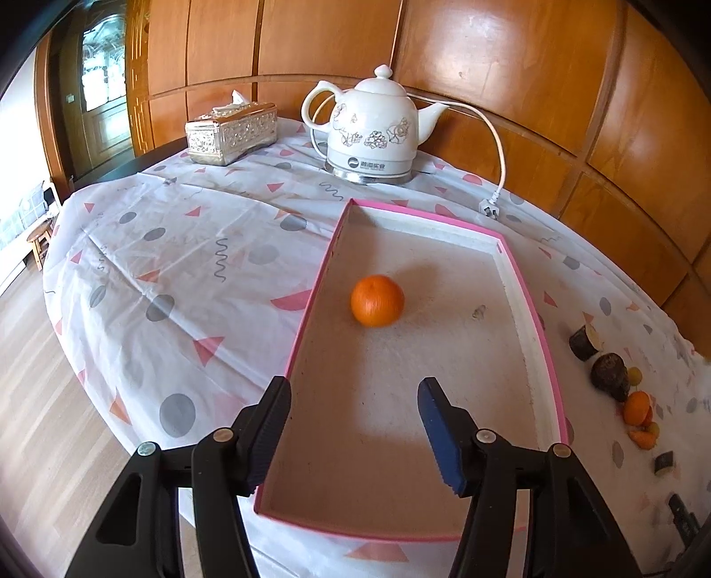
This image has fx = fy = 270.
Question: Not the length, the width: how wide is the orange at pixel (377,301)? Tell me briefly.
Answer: 4.0cm, roughly.

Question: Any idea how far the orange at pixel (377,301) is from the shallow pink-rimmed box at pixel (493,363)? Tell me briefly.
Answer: Best guess: 10.9cm.

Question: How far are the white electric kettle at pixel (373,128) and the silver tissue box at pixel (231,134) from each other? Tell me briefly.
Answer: Just about 26.5cm.

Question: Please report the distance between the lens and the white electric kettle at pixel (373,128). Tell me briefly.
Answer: I'd say 32.5cm.

